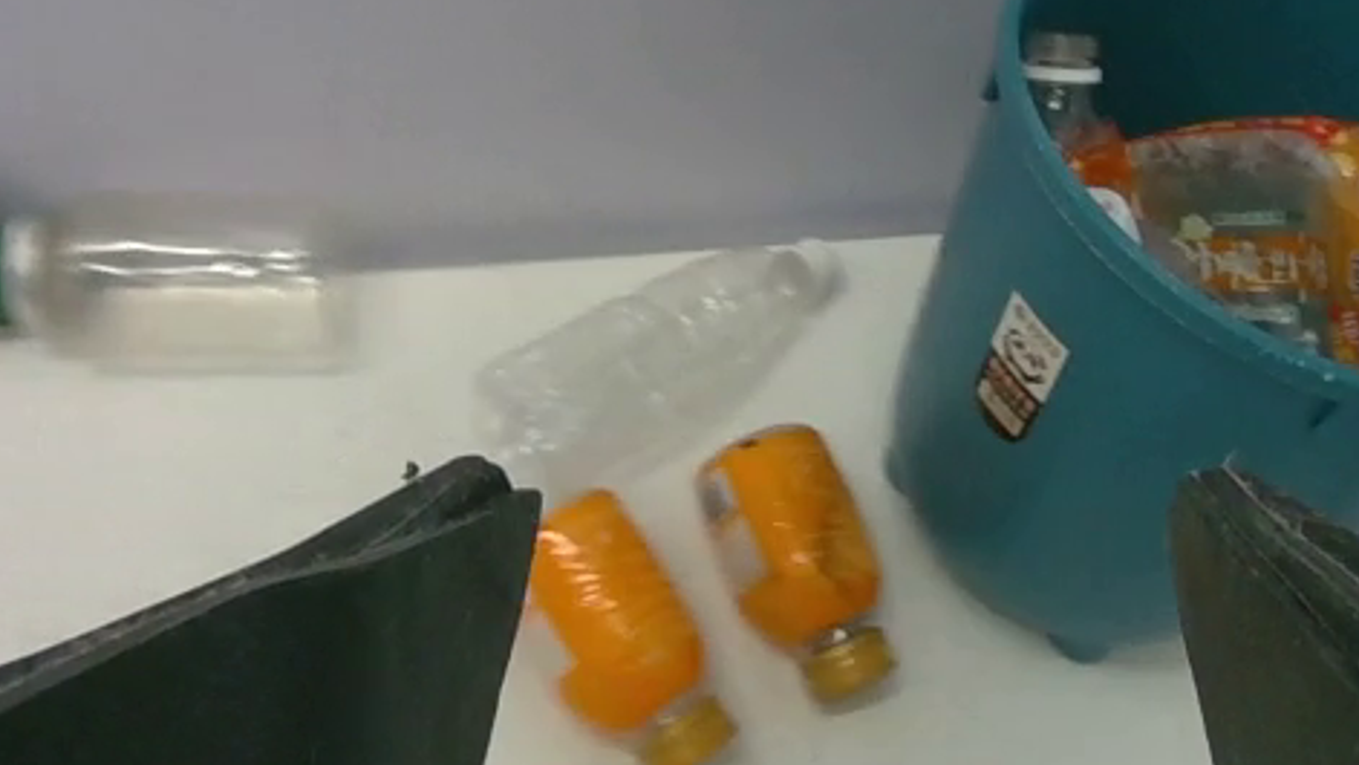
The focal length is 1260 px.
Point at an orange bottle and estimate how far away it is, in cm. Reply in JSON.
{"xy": [601, 590], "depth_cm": 49.8}
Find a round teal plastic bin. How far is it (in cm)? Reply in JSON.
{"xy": [1086, 388], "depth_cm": 43.2}
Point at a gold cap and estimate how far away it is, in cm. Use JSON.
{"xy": [693, 734], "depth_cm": 49.8}
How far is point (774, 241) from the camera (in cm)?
72.5
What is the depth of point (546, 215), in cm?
65.0
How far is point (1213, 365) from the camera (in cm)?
38.8
